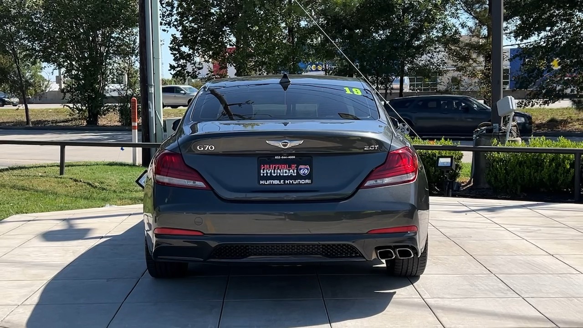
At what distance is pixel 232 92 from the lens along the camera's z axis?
5078mm

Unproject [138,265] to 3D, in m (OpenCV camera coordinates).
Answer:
(-1.31, 0.87, 5.34)

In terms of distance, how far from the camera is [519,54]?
23406 mm

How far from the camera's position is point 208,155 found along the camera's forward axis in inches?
159

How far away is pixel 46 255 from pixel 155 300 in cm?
184

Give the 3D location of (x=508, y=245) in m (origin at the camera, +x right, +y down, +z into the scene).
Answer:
(2.08, 0.78, 5.97)

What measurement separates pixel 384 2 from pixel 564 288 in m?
21.4

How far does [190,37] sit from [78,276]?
20.8m

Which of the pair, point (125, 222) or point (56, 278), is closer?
point (56, 278)

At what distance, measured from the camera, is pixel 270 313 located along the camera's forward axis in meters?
4.16

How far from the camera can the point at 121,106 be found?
1091 inches

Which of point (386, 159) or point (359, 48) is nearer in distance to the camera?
point (386, 159)

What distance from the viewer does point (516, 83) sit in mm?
23344

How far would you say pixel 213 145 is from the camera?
13.2 ft

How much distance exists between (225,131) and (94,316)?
1.49m

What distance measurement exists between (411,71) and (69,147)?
48.9 ft

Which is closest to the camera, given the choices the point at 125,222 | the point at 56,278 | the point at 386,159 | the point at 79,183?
the point at 386,159

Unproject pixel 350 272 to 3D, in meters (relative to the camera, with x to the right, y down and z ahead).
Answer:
(0.48, 0.89, 5.09)

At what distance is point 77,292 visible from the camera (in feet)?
15.2

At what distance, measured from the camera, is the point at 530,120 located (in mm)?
19750

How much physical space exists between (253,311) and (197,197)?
88cm

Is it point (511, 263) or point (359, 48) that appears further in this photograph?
point (359, 48)

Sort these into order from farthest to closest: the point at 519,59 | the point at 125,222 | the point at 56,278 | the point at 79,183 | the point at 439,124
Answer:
the point at 519,59 → the point at 439,124 → the point at 79,183 → the point at 125,222 → the point at 56,278
